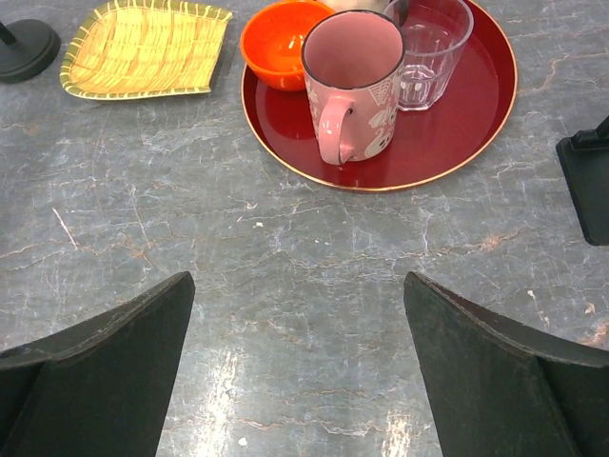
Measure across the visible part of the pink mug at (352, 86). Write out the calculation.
True size ≈ 7.7 cm
Endpoints: (308, 92), (399, 80)
Apparent size = √((399 − 308)² + (92 − 80)²) = 92 px
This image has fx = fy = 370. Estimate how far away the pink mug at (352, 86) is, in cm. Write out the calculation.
Depth = focal length × true size / apparent size = 370 × 7.7 / 92 = 31.0 cm
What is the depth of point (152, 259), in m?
0.397
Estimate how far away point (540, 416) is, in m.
0.065
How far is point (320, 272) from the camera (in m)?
0.367
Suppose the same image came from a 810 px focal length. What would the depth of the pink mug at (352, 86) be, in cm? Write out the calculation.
Depth = focal length × true size / apparent size = 810 × 7.7 / 92 = 67.8 cm
